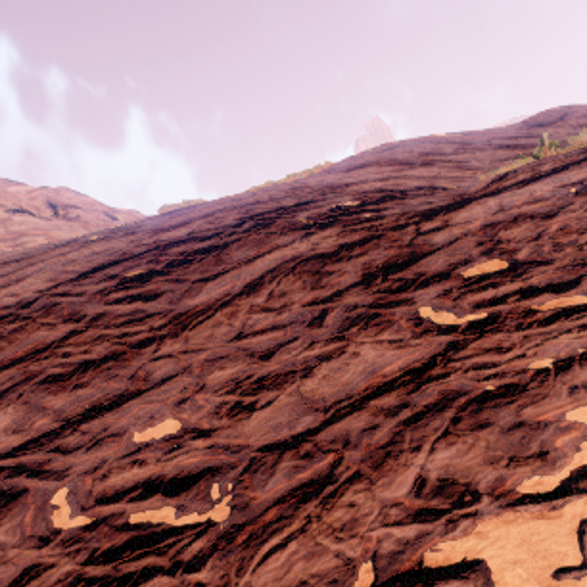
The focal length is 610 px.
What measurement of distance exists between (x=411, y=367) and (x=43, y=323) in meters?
5.41

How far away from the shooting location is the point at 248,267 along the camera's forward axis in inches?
289

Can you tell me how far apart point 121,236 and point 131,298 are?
328cm

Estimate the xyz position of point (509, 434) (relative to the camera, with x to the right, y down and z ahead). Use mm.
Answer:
(1082, 708, 2944)

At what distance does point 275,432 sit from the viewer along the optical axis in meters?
4.05

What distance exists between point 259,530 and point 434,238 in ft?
13.0

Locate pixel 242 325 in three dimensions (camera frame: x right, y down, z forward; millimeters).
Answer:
(-467, 320, 5994)

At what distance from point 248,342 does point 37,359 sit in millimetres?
2744

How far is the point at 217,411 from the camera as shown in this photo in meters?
4.67

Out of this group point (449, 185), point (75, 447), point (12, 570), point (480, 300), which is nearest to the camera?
point (12, 570)

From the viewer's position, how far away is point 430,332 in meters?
4.53

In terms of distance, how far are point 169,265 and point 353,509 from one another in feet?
19.1

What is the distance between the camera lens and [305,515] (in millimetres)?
3044

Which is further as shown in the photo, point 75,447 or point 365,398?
point 75,447

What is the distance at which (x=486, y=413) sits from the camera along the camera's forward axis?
3.22 metres

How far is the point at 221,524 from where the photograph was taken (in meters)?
3.27

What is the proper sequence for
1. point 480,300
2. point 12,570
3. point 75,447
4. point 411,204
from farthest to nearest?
point 411,204
point 75,447
point 480,300
point 12,570

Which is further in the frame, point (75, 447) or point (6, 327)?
point (6, 327)

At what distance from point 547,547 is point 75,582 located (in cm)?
254

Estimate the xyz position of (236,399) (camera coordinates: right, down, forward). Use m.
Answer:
(-0.42, 0.83, 4.73)

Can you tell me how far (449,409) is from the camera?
3.42m

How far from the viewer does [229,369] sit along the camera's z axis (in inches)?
209

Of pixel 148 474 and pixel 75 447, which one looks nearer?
pixel 148 474
